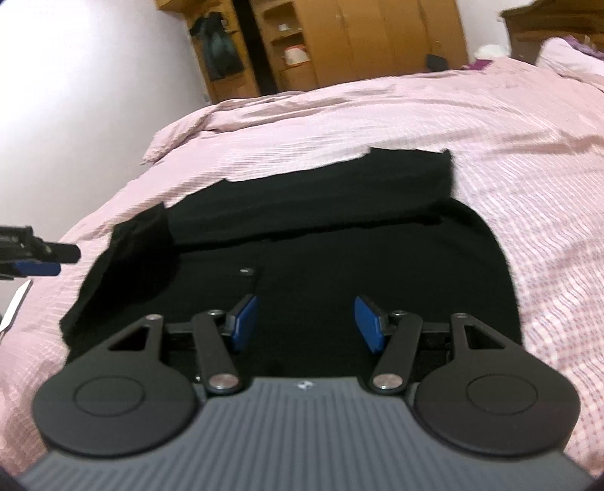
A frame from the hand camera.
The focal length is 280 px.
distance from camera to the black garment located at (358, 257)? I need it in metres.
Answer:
About 0.242 m from the camera.
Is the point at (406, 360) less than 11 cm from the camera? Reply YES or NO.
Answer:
YES
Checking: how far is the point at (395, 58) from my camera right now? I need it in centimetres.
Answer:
Somewhere near 228.2 cm.
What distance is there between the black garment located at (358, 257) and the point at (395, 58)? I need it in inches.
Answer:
Close to 111.4 in.
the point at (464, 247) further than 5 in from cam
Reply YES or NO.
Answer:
YES
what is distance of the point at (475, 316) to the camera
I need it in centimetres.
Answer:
Close to 15.6 cm.
